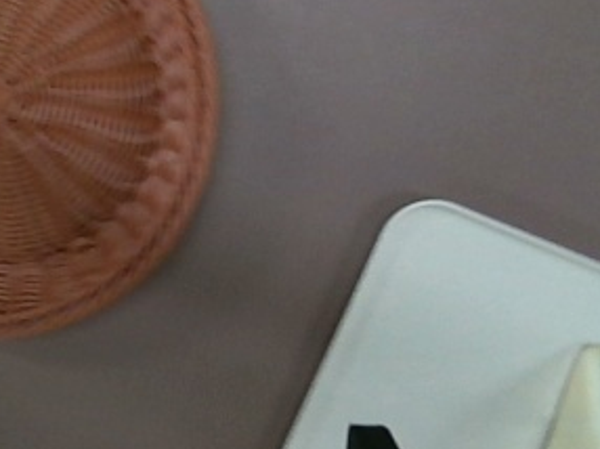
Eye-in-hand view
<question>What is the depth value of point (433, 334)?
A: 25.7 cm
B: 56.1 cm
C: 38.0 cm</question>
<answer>B</answer>
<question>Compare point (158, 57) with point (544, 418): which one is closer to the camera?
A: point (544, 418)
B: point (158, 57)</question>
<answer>B</answer>
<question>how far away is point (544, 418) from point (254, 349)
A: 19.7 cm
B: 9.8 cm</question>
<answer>A</answer>
